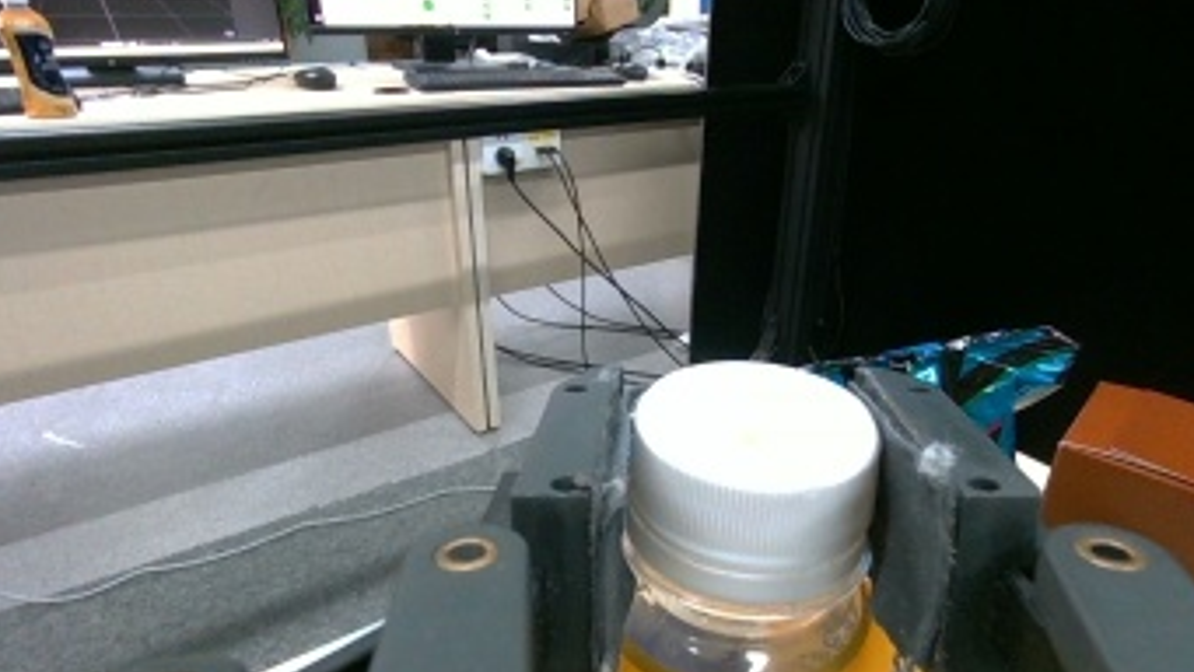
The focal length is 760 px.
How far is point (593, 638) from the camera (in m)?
0.078
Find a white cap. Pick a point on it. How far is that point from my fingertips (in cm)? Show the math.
Where the fingertips would meet: at (743, 426), depth ≈ 11.4 cm
White cap: at (754, 435), depth ≈ 8.5 cm
Forward = object depth - fingertip depth = 8.5 - 11.4 = -2.9 cm
Right of the fingertips ≈ -0.1 cm
Down from the fingertips ≈ -0.1 cm
Total distance = √(forward² + right² + down²) = √((-2.9)² + (-0.1)² + (-0.1)²) = 2.9 cm
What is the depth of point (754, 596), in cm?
8.0
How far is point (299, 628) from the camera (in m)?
1.226
